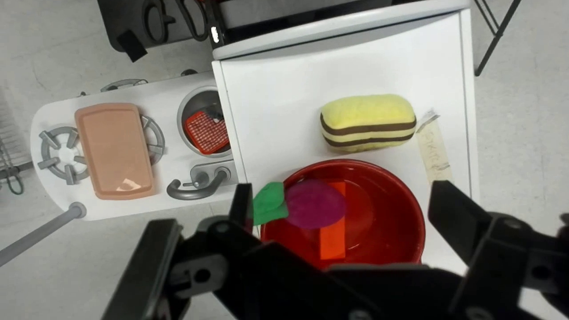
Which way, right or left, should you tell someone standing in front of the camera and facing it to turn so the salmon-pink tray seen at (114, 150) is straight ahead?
right
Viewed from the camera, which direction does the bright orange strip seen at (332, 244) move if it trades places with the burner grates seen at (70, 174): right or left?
left
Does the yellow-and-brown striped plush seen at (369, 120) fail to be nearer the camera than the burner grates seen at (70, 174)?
no
